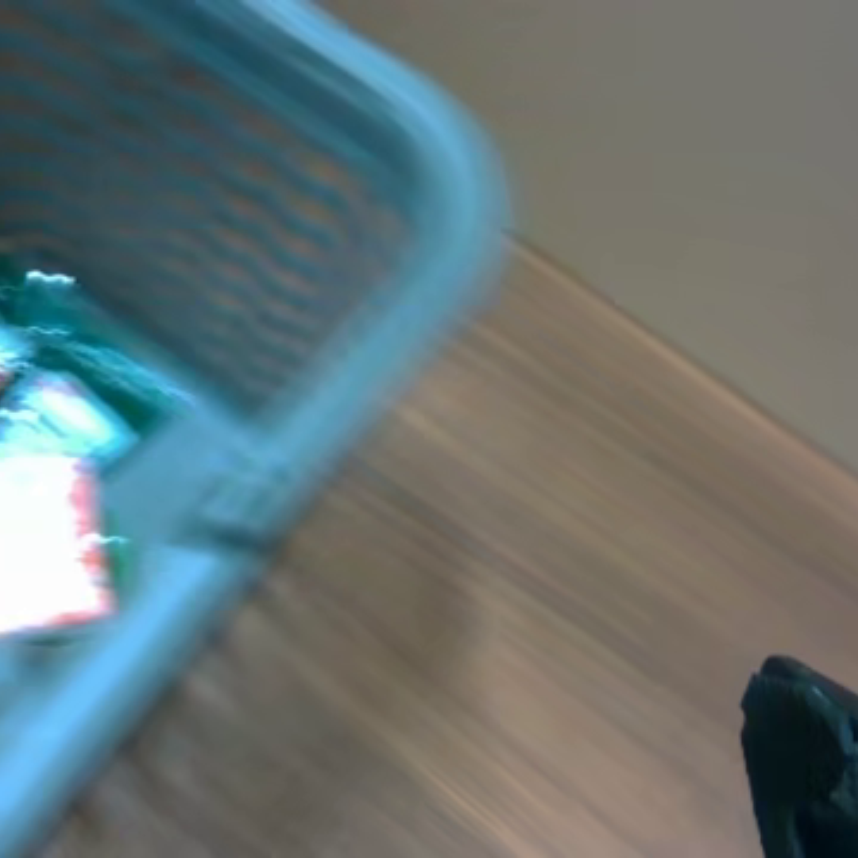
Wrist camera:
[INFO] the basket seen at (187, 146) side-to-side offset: left: 7.3 centimetres
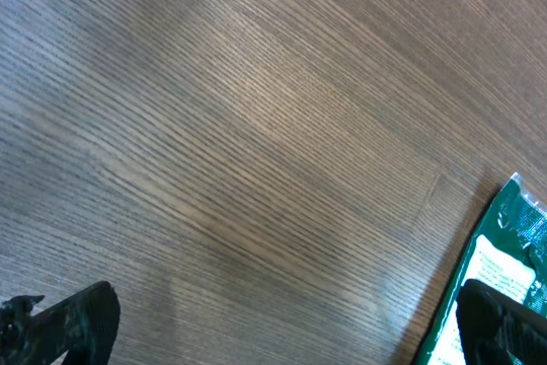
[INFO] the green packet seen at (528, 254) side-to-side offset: right: 16.3 centimetres
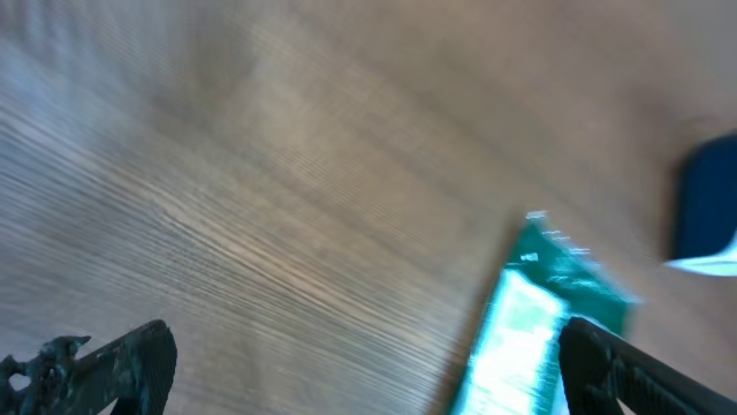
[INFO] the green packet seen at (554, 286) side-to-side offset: right: 13.8 centimetres
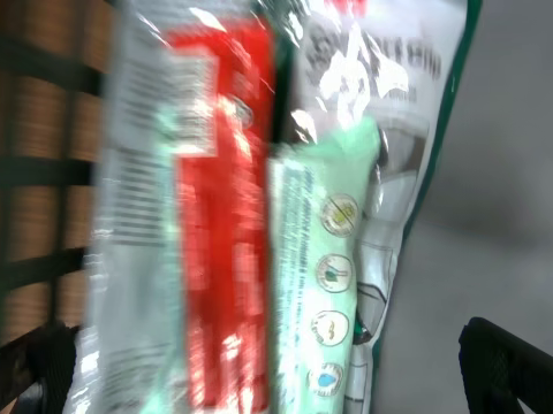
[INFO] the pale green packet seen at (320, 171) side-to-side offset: right: 1.8 centimetres
